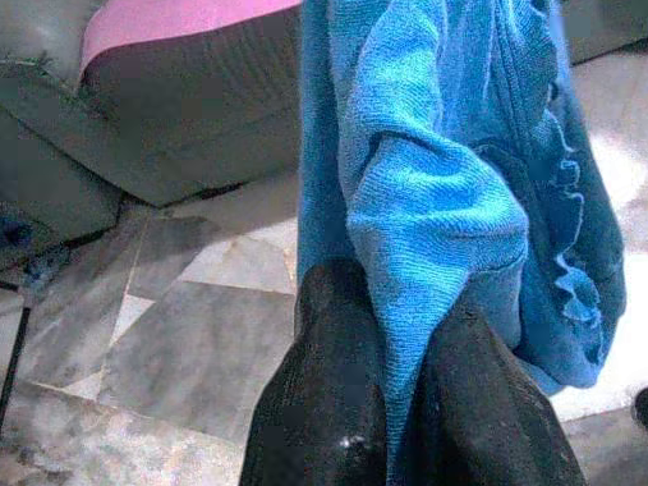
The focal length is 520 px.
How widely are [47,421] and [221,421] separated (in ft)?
1.353

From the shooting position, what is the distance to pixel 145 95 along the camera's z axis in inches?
36.95

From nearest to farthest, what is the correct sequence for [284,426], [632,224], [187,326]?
[284,426], [632,224], [187,326]

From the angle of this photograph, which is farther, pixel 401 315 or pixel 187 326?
pixel 187 326

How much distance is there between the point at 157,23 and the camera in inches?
35.00

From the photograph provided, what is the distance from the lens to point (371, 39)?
9.0 cm

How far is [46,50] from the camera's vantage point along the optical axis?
908 millimetres

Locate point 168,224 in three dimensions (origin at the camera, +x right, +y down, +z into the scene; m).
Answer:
(-0.371, -0.044, 1.258)

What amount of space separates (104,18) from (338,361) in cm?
106.6

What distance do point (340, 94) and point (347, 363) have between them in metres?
0.055

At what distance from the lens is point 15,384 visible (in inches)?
46.06

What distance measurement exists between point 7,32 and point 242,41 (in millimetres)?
396

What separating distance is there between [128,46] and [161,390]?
0.626 m

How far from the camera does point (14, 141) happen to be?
105.3cm

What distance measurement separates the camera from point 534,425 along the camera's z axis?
0.194 ft

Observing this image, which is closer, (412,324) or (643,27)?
(412,324)

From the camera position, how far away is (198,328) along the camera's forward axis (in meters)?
1.064

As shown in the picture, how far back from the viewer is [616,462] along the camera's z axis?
2.187 ft

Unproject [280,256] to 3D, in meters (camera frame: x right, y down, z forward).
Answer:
(-0.089, 0.028, 1.082)

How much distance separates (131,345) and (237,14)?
2.266ft

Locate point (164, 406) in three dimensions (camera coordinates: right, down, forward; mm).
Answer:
(-306, 313, 998)

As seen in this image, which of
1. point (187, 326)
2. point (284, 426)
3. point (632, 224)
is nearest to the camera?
point (284, 426)
